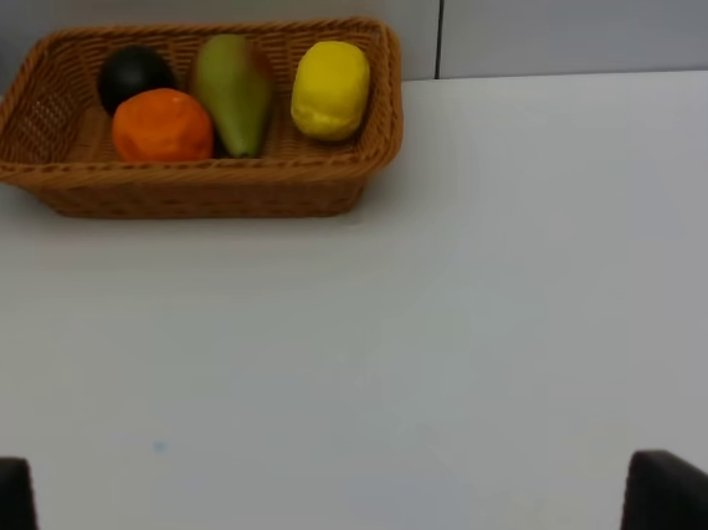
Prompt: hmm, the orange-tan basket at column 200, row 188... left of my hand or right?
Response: My answer: left.

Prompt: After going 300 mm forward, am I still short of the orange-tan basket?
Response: yep

